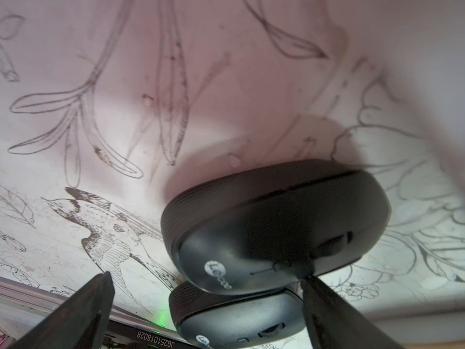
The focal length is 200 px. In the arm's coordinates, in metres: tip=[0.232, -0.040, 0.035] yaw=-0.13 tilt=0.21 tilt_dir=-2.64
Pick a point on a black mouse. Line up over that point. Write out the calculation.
Black mouse: pixel (266, 227)
Going straight down, the gripper lands at: (208, 286)
Error right in the image ≈ 0.021 m
Error up in the image ≈ 0.037 m
Image right, in the arm's axes = (cos(yaw), sin(yaw)) = (cos(-0.13), sin(-0.13)) = (0.992, -0.130)
Image up, in the arm's axes = (-sin(yaw), cos(yaw)) = (0.130, 0.992)
Move = error right × image right + error up × image up = 0.021 × (0.992, -0.130) + 0.037 × (0.130, 0.992) = (0.026, 0.034) m
Goal = tip + move = (0.232, -0.040) + (0.026, 0.034) = (0.258, -0.006) m
Distance to move = √(0.026² + 0.034²) = 0.043 m
Lined up before the move (within 0.02 m)? 0.043 ≥ 0.02, so no
